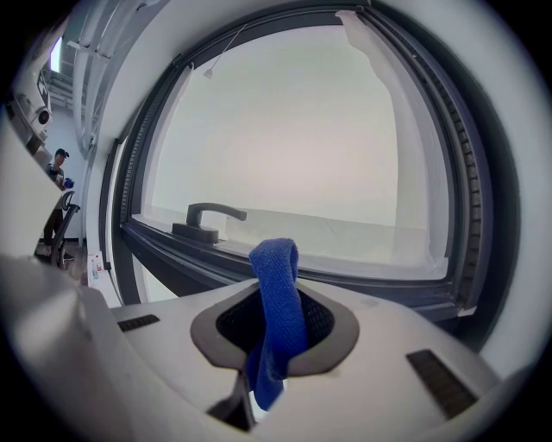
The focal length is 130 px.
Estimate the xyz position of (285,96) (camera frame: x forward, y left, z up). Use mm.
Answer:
(191, -13, 228)

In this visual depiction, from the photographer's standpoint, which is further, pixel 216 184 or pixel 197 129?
pixel 197 129

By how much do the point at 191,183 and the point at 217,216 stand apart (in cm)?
11.8

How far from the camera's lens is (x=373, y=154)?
147mm

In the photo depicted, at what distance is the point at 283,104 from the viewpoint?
0.631ft

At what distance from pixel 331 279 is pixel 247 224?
147mm

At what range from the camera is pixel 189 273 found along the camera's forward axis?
0.145m

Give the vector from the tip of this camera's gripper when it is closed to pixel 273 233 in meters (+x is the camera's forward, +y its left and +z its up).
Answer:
(0.086, -0.001, 0.029)

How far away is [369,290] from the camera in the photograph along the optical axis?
9.8 centimetres

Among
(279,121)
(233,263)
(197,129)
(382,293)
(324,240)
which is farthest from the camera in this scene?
(197,129)

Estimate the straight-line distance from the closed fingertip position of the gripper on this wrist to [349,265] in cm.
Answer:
10.1

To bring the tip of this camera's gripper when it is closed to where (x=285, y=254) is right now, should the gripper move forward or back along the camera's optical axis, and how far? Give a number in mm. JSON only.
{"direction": "back", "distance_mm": 26}

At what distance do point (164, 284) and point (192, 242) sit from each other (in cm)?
11.3

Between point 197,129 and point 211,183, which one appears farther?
point 197,129

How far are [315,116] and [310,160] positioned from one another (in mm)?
81

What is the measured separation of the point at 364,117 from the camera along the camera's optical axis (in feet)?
0.486

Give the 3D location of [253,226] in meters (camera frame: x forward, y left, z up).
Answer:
(0.205, 0.040, -0.014)

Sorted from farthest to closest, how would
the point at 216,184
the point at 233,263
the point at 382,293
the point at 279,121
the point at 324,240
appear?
the point at 216,184, the point at 279,121, the point at 324,240, the point at 233,263, the point at 382,293

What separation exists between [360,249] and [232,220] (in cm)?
20.2

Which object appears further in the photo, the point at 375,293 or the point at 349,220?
the point at 349,220

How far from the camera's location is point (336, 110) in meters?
0.162

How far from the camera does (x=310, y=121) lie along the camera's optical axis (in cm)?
17.6

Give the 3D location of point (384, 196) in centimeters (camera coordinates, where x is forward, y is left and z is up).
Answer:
(14.3, -14.0, 2.8)

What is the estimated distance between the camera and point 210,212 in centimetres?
23.4

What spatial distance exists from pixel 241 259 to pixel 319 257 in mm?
100

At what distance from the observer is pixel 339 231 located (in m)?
0.162

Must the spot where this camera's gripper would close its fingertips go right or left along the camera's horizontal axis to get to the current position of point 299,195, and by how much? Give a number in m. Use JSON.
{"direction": "right", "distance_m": 0.038}
